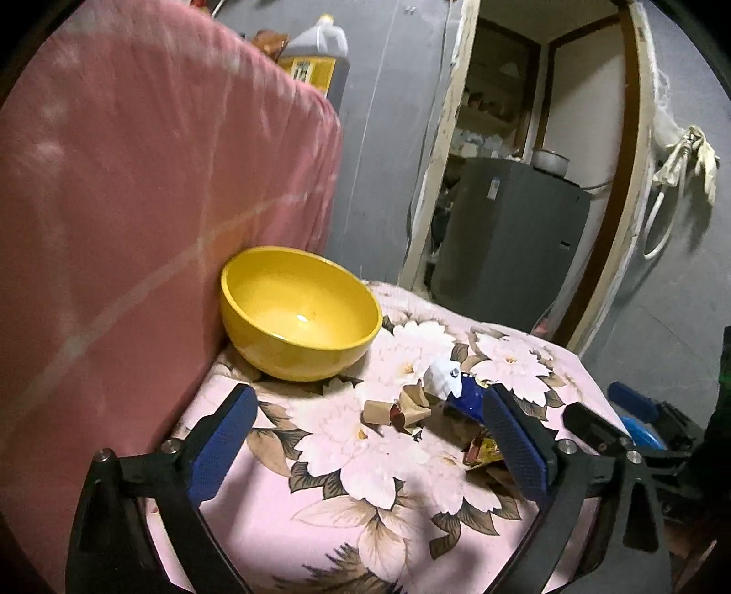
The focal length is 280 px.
Prompt: Estimate the real-world distance between the spot at 435,242 and the spot at 174,448. Report lengths in cm. Roughly is fine. Digits only.
Response: 168

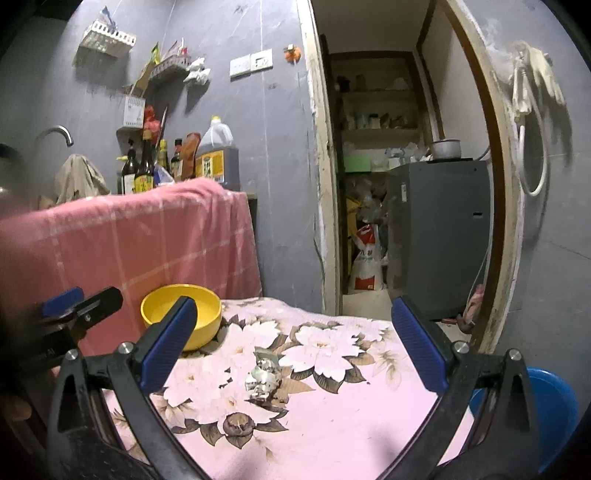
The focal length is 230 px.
Prompt: Estimate the real-world distance between the spot at 236,384 and the spot at 305,205. Report lengths in cm. Roughly is fine. Digits only.
Response: 56

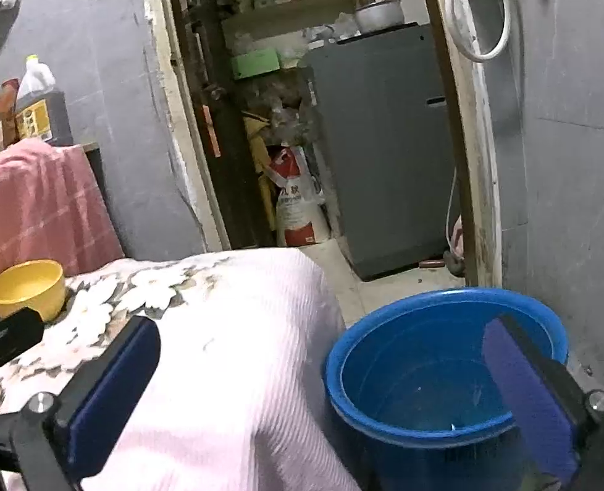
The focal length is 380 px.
Prompt: Estimate the real-world distance between the spot at 232,125 and the spot at 588,229. Report lengths in cm. Roughly is fine. Digits only.
Response: 145

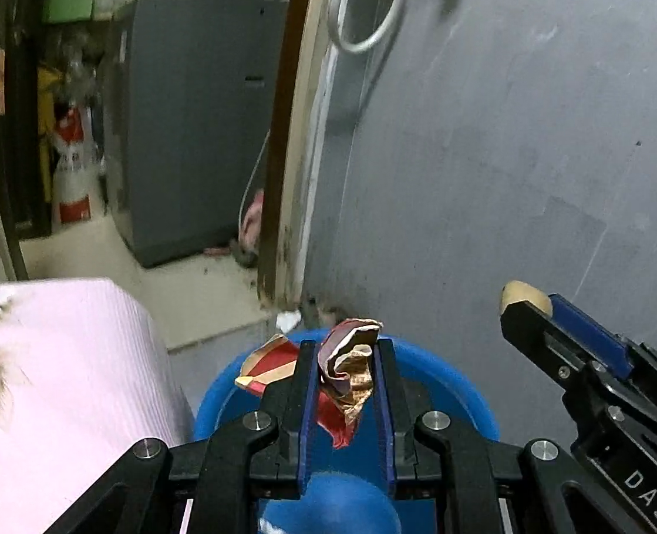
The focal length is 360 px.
Prompt: Estimate the real-world distance between the spot at 158,237 and the spot at 576,250. Report lengths in cm. Roughly is fine. Digits only.
Response: 113

